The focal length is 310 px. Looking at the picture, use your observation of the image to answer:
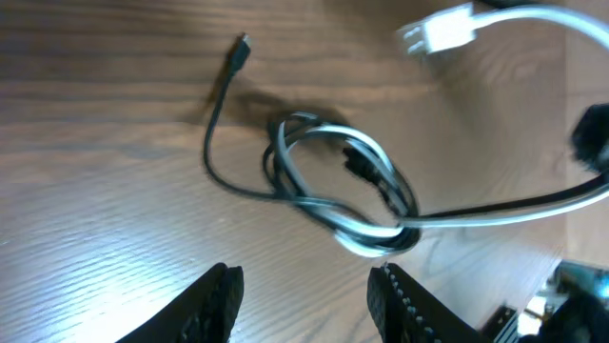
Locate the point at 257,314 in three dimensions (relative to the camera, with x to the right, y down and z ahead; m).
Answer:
(-0.039, 0.114, 0.246)

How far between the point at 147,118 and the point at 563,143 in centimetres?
84.4

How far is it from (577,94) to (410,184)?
0.585 metres

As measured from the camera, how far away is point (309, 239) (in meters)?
0.272

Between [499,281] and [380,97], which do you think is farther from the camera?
[499,281]

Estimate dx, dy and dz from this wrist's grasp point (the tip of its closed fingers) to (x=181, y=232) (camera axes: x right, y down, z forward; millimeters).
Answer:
(-83, 7, 111)

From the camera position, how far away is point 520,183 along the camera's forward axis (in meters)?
0.559

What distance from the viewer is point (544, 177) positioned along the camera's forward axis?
0.635 metres

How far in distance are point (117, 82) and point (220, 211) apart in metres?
0.104

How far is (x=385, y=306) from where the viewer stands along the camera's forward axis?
0.067 m

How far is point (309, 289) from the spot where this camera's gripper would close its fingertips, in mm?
194

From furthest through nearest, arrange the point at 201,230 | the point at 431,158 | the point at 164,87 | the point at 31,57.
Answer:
1. the point at 431,158
2. the point at 201,230
3. the point at 164,87
4. the point at 31,57

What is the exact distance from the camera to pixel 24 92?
0.510ft

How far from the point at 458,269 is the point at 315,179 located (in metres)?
0.297

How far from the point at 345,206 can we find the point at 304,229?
43 mm

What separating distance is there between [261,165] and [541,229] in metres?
0.679

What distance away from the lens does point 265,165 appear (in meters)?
0.241

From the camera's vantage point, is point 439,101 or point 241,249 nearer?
point 241,249

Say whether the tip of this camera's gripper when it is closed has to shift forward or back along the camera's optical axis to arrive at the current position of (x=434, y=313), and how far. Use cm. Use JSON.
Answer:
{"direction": "back", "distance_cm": 3.3}

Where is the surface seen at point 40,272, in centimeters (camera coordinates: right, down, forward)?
(-14.3, 5.4, 16.4)

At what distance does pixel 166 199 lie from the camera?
200 mm

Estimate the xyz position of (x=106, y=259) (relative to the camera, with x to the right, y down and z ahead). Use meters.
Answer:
(-0.119, 0.052, 0.181)

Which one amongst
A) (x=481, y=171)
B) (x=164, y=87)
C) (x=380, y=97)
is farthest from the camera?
(x=481, y=171)

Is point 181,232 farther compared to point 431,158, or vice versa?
point 431,158

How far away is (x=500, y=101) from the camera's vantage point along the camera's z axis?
1.591 ft

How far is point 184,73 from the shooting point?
0.658ft

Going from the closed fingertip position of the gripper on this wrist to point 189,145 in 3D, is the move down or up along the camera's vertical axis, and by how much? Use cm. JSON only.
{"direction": "up", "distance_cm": 5.1}
